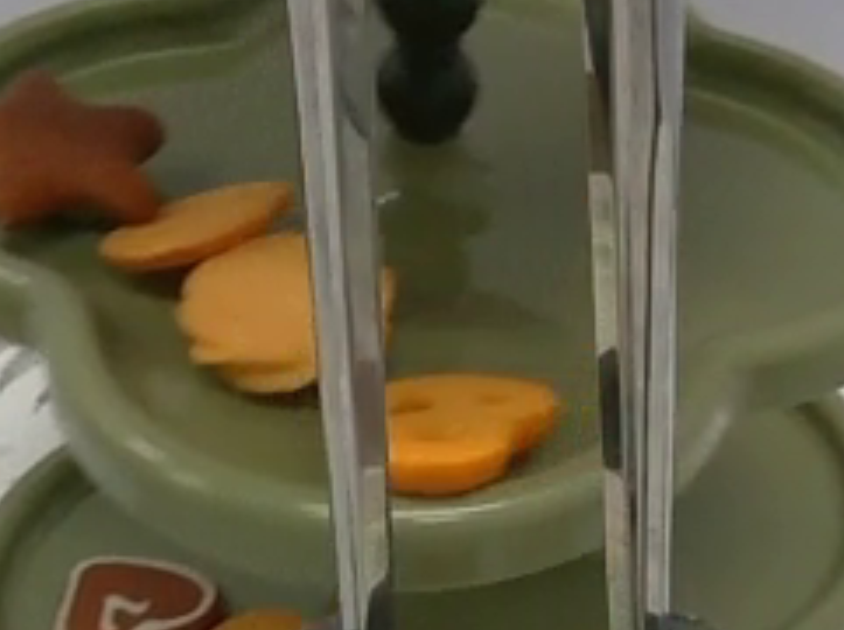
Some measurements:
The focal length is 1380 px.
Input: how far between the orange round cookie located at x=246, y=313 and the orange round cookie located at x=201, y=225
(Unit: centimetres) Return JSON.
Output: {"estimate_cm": 3.1}
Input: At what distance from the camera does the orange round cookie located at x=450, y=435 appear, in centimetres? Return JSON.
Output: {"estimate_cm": 24.5}
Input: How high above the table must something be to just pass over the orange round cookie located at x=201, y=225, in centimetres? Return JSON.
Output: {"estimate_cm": 15.6}
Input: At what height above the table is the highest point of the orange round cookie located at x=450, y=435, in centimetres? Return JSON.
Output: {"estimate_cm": 15.5}
